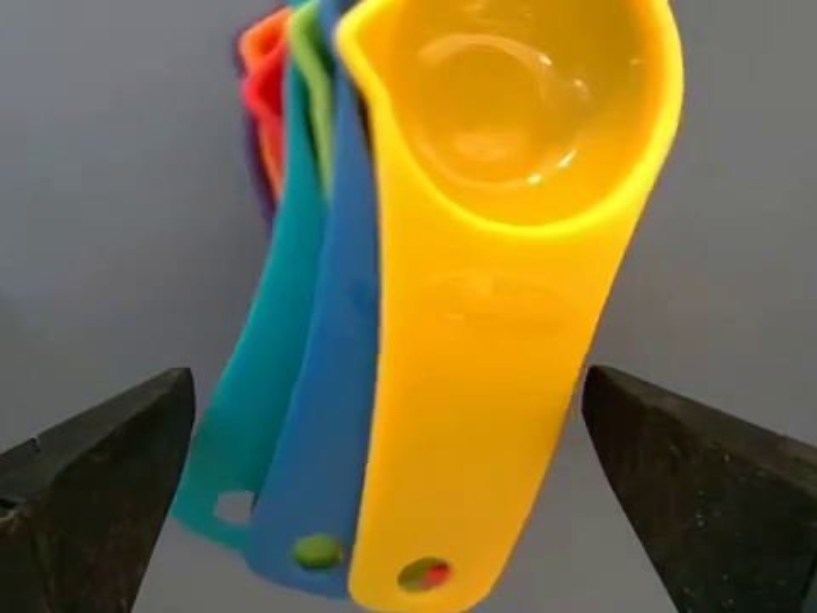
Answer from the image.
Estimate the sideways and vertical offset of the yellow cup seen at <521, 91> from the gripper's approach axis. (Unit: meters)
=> 0.019 to the right; 0.057 up
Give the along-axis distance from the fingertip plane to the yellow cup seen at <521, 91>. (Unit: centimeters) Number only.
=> 0.7
